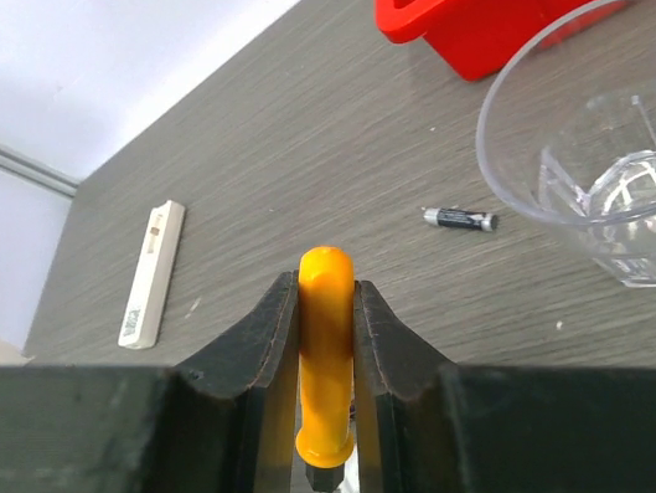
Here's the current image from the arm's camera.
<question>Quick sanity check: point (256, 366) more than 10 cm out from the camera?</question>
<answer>nope</answer>
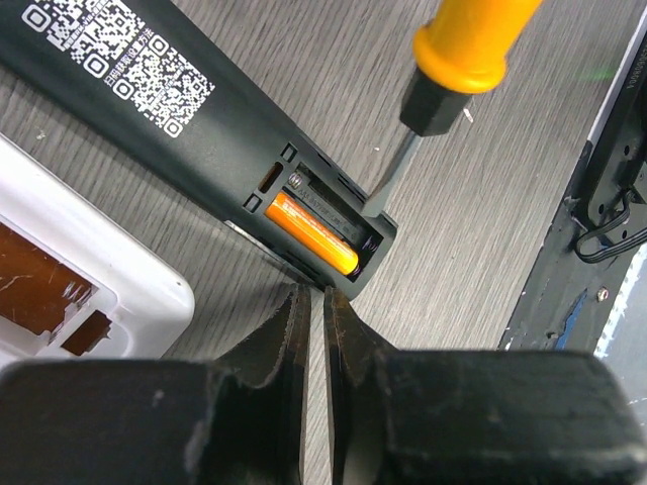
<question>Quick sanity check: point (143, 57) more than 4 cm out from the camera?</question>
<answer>yep</answer>
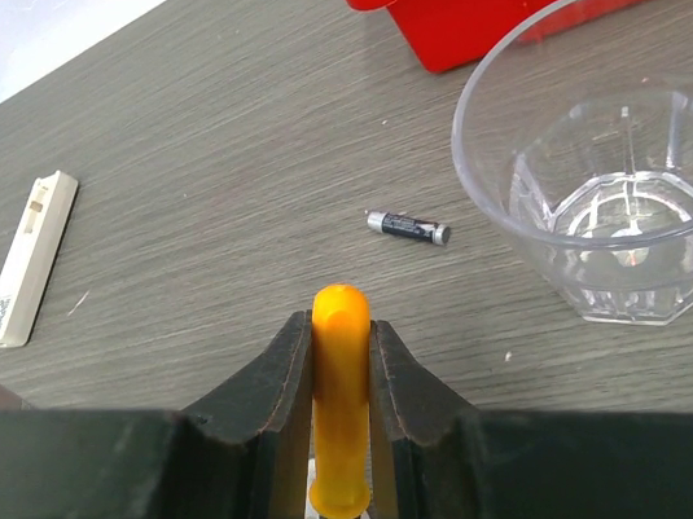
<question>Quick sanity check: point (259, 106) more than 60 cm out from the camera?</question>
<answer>nope</answer>
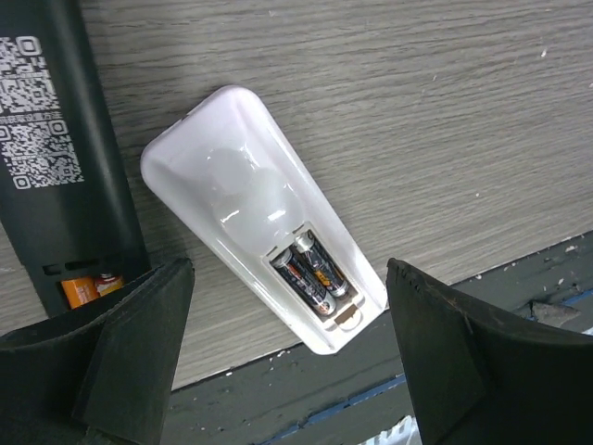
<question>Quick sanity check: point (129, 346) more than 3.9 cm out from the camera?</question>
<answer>yep</answer>
